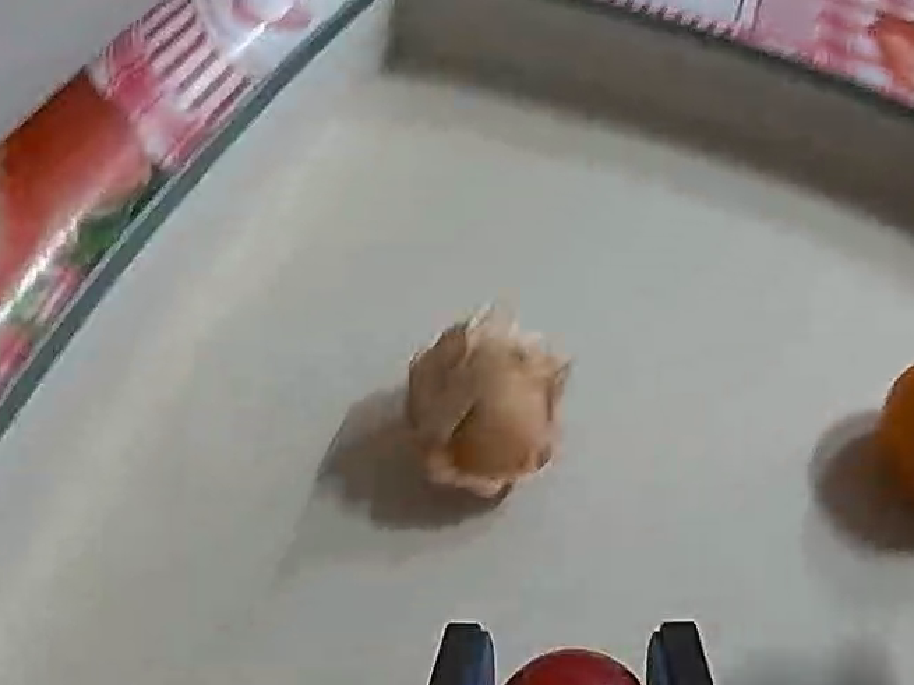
Which way does the shallow white tray at pixel (254,350) need to move, left or right, to be horizontally centred in the photo?
=> Right
Is the pale peeled citrus at pixel (487,399) broader than 10 millimetres? Return a boolean.
=> True
Seen from the wrist camera, is moving the shallow white tray at pixel (254,350) toward the pale peeled citrus at pixel (487,399) a move to the right or to the left?
=> Right
